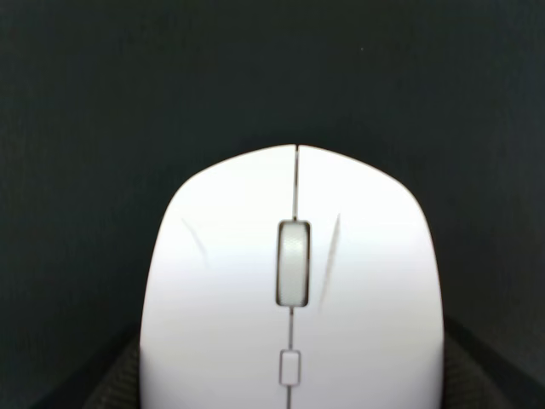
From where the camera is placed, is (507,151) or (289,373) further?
(507,151)

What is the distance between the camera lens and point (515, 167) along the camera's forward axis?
120 mm

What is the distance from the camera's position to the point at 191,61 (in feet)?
0.37

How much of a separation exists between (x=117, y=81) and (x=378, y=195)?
6.0 cm

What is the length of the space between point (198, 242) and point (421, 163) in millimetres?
55

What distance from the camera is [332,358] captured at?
9.3cm

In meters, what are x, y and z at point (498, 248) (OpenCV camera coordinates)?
(0.053, 0.011, 0.123)

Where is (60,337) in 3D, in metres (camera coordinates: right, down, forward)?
(-0.047, 0.031, 0.117)

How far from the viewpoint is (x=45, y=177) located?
0.11 meters

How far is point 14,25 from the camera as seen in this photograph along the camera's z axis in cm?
10.8

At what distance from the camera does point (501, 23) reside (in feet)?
0.38

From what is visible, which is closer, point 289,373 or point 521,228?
point 289,373

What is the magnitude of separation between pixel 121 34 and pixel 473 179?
0.08 meters

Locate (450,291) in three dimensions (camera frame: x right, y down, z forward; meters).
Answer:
(0.042, 0.021, 0.123)

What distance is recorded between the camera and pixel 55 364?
11.8 cm

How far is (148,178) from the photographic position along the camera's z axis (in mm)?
115

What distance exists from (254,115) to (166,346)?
0.05m

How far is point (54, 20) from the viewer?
4.29 inches

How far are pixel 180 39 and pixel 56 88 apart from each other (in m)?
0.03

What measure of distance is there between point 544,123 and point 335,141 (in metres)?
0.05
